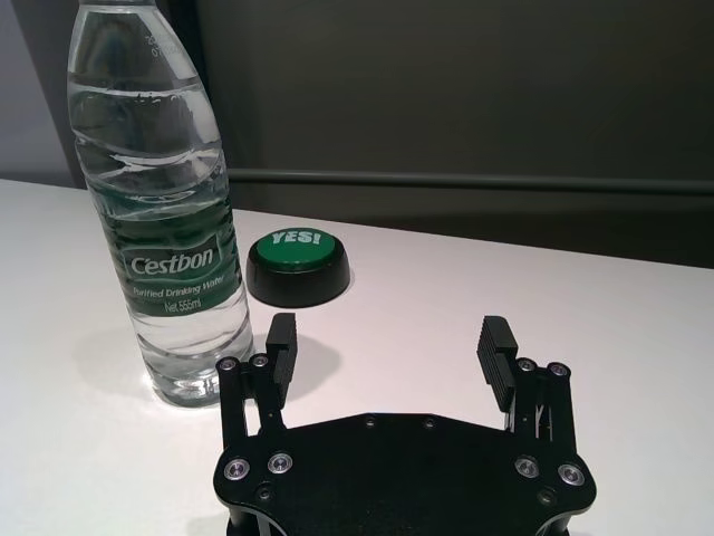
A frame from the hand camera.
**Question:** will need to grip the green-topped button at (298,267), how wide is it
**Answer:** 83 mm.

